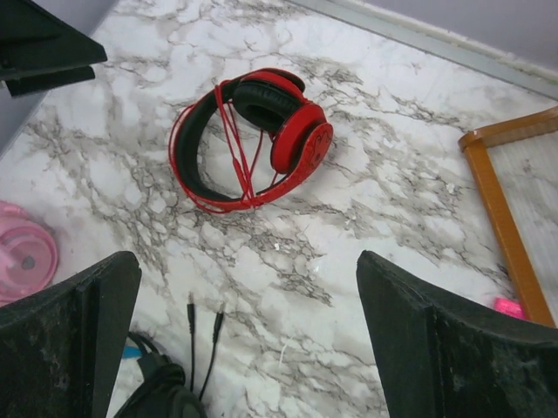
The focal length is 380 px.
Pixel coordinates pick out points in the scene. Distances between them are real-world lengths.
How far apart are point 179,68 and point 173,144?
150 millimetres

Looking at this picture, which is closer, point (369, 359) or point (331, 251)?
point (369, 359)

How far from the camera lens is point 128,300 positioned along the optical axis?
0.444 ft

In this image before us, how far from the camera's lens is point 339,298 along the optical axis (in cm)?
42.2

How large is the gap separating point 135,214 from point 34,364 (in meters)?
0.447

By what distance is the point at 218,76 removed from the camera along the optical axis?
0.535 m

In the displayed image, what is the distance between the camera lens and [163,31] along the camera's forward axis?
0.580 m

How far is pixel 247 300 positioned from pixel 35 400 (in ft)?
1.208

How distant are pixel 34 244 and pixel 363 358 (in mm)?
415

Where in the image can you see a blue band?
(132, 352)

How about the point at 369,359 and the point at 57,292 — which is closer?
the point at 57,292

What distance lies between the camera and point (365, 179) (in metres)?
0.452

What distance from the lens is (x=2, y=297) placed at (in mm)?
431

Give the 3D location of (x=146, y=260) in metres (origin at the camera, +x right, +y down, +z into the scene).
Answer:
(-0.171, 0.067, 0.480)

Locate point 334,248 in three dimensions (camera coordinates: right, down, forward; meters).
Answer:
(0.063, 0.046, 0.438)

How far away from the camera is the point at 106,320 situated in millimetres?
115

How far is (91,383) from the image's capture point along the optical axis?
0.105 metres

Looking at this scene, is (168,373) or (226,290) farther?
(226,290)
